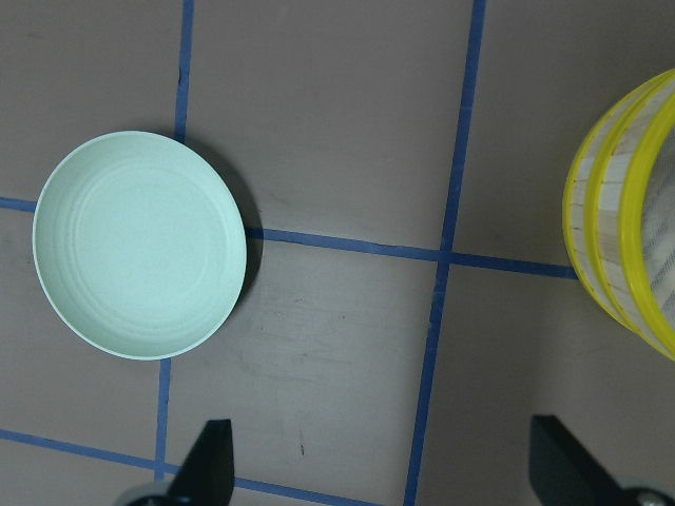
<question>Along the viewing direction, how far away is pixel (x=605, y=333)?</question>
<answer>It's about 40.2 cm away.</answer>
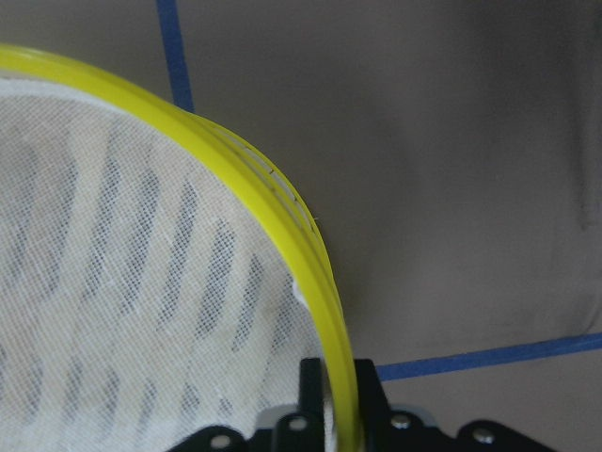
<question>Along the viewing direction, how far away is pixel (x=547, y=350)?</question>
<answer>It's about 25.0 cm away.</answer>
